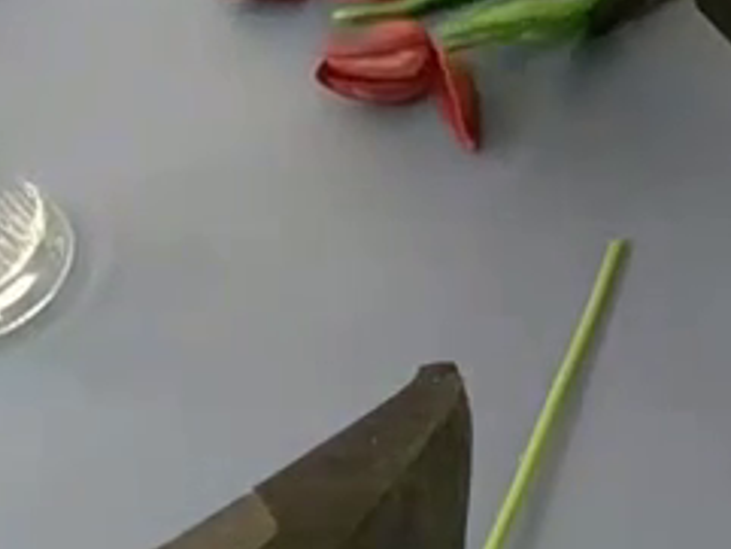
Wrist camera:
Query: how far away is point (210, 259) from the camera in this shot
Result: Approximately 388 millimetres
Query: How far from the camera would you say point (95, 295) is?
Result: Approximately 393 millimetres
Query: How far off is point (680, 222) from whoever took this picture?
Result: Approximately 340 millimetres
